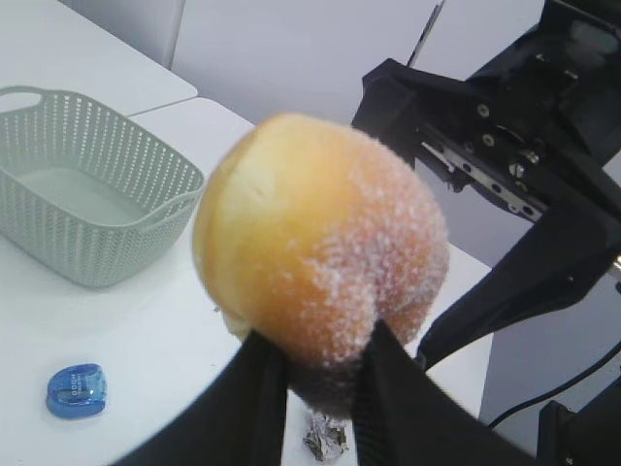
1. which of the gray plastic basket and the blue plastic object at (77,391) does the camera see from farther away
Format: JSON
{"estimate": "gray plastic basket"}
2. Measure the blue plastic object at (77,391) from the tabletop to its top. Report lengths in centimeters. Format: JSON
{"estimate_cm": 2}
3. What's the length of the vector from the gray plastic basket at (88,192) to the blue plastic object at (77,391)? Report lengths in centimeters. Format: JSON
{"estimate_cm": 26}
